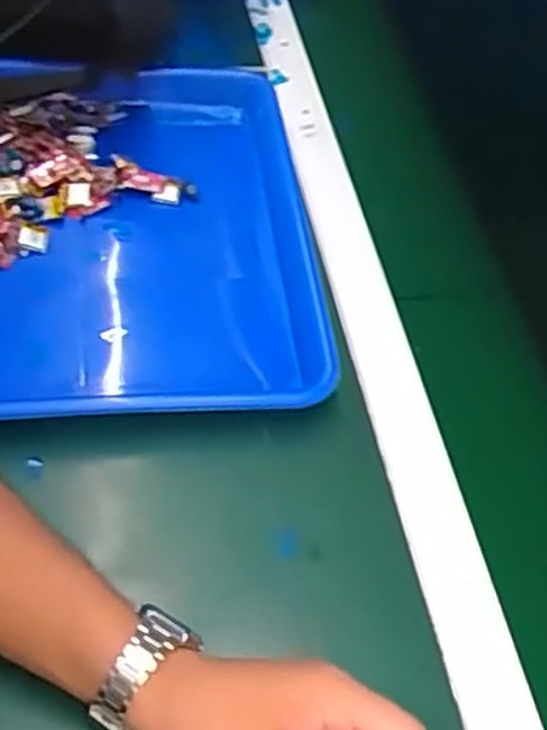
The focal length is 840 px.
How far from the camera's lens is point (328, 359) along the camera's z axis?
1.681 ft

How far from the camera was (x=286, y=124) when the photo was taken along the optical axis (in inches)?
27.20

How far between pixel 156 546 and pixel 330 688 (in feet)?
0.51

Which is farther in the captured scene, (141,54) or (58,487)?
(141,54)

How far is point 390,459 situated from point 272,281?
0.495ft

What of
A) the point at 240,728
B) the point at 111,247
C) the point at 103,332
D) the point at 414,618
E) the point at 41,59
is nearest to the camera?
the point at 240,728

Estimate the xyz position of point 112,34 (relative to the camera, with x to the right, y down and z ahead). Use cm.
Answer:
(-11.6, -23.9, 61.7)

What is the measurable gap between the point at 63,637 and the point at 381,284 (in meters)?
0.36

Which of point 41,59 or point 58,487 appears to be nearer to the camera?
point 58,487

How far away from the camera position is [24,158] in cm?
60.5

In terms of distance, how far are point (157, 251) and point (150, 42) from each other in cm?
16.7

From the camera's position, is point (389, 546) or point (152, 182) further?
point (152, 182)

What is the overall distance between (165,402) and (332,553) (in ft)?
0.42

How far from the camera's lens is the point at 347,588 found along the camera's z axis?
0.46 meters

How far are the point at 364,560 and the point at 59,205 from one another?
1.052 feet

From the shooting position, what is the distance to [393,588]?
455 millimetres

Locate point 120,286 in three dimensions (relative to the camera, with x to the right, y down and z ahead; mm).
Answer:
(-103, -53, 571)

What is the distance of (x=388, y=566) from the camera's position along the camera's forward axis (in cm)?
46.1

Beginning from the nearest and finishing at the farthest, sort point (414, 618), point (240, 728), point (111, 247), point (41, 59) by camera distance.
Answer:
point (240, 728) → point (414, 618) → point (111, 247) → point (41, 59)

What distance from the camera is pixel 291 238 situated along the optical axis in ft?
1.99

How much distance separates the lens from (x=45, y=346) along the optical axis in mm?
533

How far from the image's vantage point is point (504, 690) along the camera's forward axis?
18.10 inches

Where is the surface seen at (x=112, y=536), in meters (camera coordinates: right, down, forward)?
(-0.091, 0.097, 0.477)
